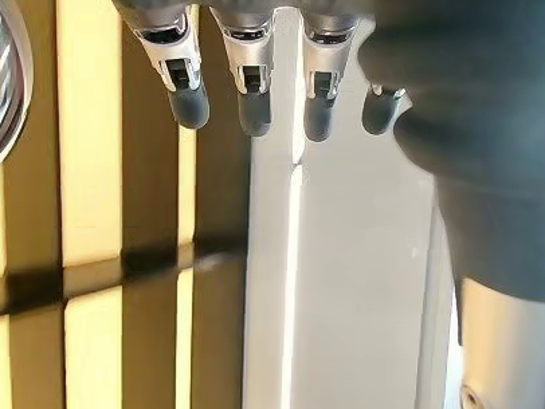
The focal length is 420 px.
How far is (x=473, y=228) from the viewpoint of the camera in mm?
66

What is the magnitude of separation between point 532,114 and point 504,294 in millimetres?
29

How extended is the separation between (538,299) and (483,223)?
0.047 ft

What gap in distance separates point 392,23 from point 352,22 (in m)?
0.078

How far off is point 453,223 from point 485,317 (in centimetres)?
1.7

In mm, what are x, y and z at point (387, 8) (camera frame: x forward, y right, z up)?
(59, 16, 26)

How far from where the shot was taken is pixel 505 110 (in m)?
0.055

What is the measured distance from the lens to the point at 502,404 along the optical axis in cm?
7.3

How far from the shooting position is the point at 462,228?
67 mm

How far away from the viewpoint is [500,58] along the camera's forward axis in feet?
0.172

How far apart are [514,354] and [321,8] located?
0.067 metres

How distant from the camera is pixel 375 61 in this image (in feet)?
0.205

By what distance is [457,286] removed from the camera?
2.95 inches

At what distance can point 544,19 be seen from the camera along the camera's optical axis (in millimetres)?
49

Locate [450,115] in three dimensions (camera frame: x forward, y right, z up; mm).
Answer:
(59, 25, 12)

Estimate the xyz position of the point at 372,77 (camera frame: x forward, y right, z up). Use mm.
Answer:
(66, 15, 19)

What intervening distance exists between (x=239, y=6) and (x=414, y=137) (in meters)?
0.046

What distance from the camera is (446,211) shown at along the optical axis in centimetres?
7.0
